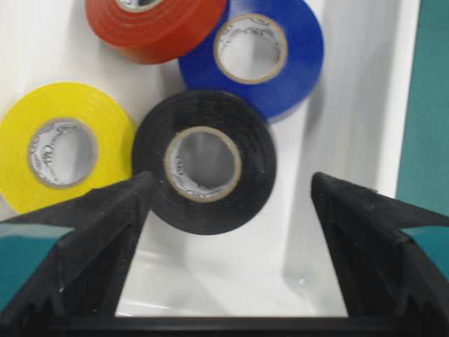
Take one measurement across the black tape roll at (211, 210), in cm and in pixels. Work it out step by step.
Actual size ≈ 6.8 cm
Edges: (173, 96), (239, 226)
Apparent size = √((239 - 173)² + (226 - 96)²) = 146 px
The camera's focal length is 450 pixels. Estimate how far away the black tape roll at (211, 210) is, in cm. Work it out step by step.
Distance = focal length · actual size / apparent size = 450 · 6.8 / 146 = 21.0 cm
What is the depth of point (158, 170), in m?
0.211
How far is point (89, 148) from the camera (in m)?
0.236
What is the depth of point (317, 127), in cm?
23.8
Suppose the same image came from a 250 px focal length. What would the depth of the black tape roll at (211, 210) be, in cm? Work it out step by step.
Distance = focal length · actual size / apparent size = 250 · 6.8 / 146 = 11.6 cm
